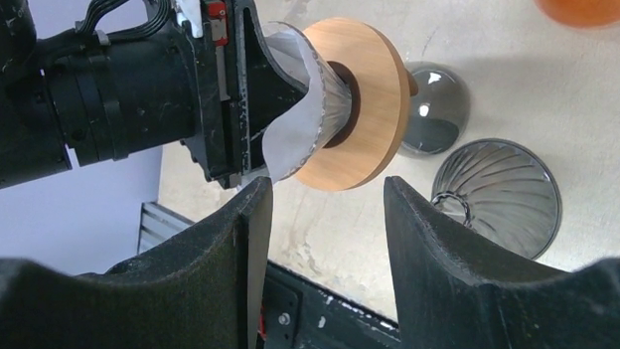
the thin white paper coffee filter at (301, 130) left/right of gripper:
left
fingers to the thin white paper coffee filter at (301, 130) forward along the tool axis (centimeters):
7.3
